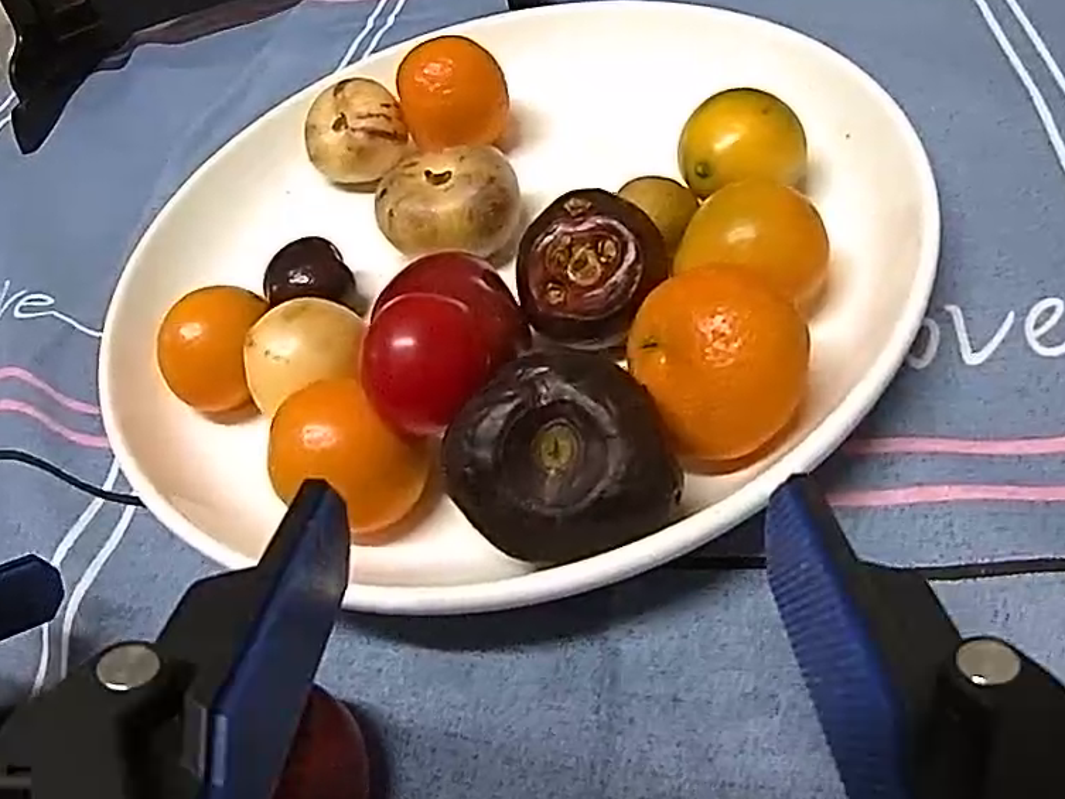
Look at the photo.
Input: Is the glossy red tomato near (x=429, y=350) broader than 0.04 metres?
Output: no
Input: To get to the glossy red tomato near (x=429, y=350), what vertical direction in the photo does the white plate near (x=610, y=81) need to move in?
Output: down
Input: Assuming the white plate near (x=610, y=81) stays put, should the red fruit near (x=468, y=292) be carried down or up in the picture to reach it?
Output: up
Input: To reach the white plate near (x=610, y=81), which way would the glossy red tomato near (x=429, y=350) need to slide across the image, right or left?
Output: right
